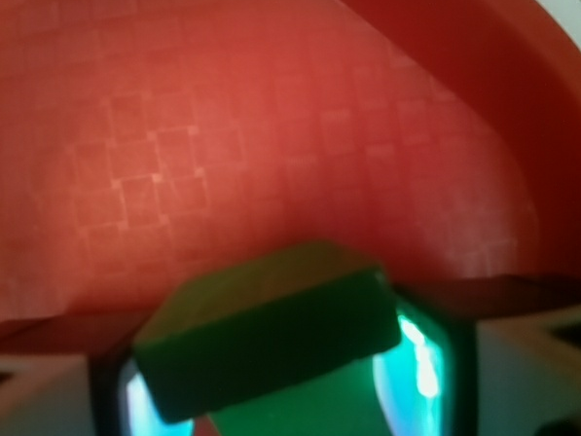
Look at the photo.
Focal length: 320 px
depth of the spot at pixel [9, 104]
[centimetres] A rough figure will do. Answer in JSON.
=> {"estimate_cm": 6}
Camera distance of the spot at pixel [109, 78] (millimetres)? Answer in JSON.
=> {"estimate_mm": 65}
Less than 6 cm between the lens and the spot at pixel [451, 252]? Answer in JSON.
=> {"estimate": false}
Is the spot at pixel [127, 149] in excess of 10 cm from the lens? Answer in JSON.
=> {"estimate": false}
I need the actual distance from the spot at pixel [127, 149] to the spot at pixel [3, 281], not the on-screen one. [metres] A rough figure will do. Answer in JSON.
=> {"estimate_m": 0.04}
